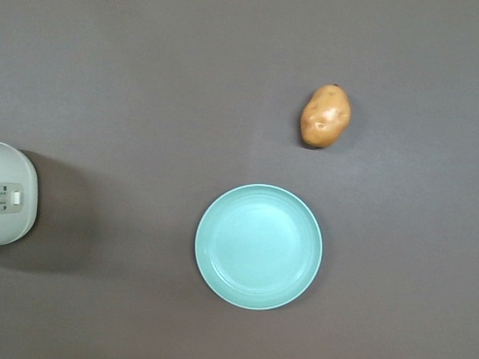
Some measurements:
If you moved each item into the custom-cut foam slot meant for the other, which would drop in easily, the potato or the mint-green plate near x=259, y=245?
(1) the mint-green plate
(2) the potato
2
To fill a windowsill from end to end, which would you need a smaller number of, the potato or the mint-green plate near x=259, y=245?
(1) the potato
(2) the mint-green plate
2
